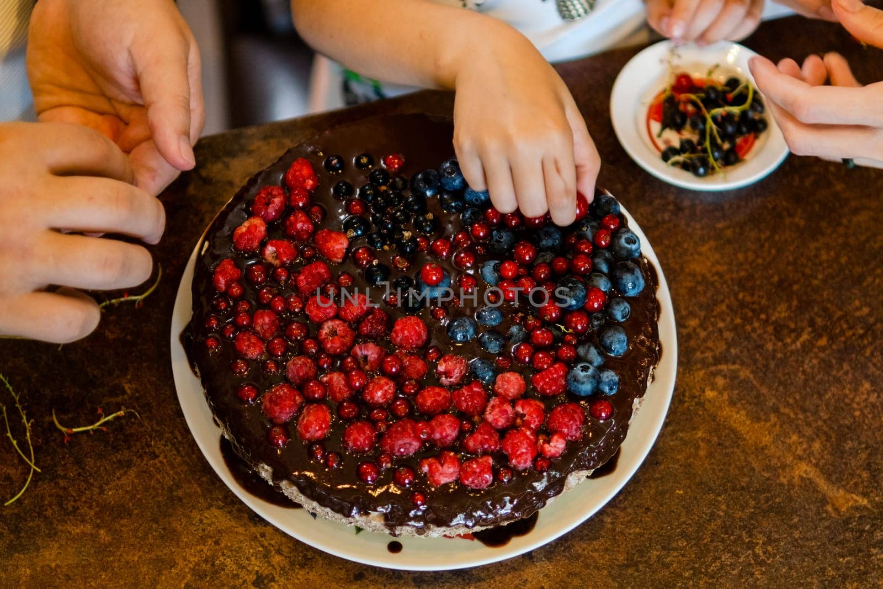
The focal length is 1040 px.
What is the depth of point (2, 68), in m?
0.67
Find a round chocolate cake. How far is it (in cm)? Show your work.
Pixel: (418, 334)
Endpoints: (195, 274), (640, 394)
Size in pixels = sqrt((640 - 195)^2 + (394 - 274)^2) = 461 px
Physical size: about 25.3 cm
Distance = focal length * physical size / size in pixels = 1040 * 25.3 / 461 = 57.1 cm
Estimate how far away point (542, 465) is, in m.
0.55
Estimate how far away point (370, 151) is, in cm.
61.4
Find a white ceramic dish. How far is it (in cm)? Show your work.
Pixel: (435, 548)
Endpoints: (213, 467), (647, 453)
Size in pixels = sqrt((647 - 213)^2 + (467 - 453)^2) = 434 px
Physical size: about 24.5 cm
Distance = focal length * physical size / size in pixels = 1040 * 24.5 / 434 = 58.7 cm
